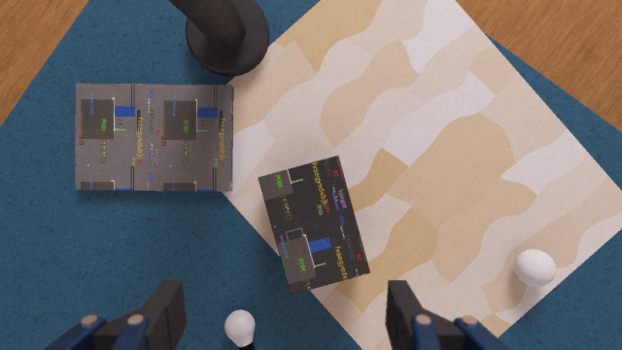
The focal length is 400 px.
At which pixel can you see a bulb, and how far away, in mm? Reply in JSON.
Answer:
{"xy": [240, 329], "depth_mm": 419}

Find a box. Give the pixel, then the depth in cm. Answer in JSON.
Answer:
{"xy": [314, 225], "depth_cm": 37.0}

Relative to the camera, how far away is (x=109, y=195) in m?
0.448

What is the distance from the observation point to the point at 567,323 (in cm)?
45.3

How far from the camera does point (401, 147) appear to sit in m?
0.448

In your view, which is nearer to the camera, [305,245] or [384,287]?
[305,245]

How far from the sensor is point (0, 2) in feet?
3.748

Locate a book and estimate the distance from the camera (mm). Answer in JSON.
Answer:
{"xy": [154, 137], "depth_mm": 437}

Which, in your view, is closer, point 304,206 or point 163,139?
point 304,206

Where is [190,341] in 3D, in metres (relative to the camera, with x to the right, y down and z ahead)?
(-0.137, 0.190, 0.451)

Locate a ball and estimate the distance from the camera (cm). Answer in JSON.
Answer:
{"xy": [535, 267], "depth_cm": 41.4}

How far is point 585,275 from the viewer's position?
0.452 meters

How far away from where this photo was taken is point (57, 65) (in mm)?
445

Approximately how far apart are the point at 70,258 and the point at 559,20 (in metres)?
1.334

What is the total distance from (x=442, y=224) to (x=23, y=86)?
124.6 cm

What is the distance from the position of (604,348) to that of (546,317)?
7.5 centimetres

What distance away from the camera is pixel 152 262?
1.475 ft

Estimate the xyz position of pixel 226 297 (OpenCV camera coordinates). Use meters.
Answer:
(-0.096, 0.140, 0.451)

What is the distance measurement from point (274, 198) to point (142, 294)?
21.1 centimetres

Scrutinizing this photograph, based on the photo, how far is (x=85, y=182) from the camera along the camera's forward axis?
43.8cm
